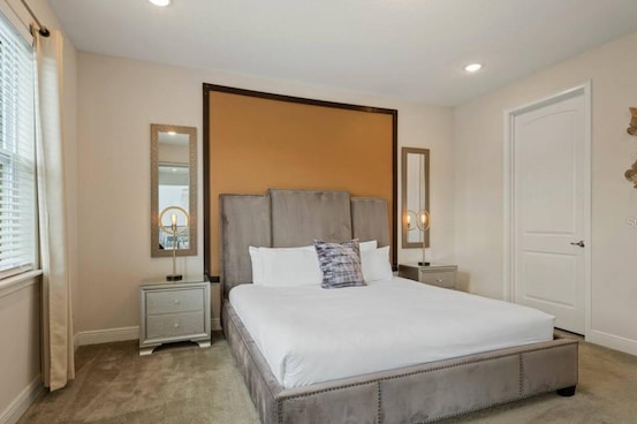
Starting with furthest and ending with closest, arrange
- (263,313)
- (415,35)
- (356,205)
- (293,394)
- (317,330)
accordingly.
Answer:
(356,205)
(415,35)
(263,313)
(317,330)
(293,394)

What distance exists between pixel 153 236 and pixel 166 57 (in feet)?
5.63

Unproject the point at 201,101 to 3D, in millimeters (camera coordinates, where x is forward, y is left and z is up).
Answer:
(3527, 1198, 1117)

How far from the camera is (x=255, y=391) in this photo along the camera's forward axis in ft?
6.14

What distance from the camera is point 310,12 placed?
260 cm

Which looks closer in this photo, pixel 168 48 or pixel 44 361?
pixel 44 361

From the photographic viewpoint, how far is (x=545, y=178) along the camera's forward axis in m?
3.66

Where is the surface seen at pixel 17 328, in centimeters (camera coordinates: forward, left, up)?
(197, 176, -69)

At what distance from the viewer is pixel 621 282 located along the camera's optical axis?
296 centimetres

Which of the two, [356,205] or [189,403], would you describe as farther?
[356,205]

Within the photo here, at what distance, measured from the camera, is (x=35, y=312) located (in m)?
2.19

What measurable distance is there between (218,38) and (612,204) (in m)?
3.72

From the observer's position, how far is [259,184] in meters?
3.71

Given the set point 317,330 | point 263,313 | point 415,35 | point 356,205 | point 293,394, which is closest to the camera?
point 293,394

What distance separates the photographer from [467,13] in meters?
2.62

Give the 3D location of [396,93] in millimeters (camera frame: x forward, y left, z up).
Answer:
(4251, -958, 1437)

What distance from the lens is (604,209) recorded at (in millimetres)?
3097

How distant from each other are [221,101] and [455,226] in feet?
11.1

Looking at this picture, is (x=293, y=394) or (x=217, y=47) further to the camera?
(x=217, y=47)

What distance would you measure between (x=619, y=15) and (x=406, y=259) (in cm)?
296

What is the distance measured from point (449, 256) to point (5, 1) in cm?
481

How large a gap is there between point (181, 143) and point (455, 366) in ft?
10.0

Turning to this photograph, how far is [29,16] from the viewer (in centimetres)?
220
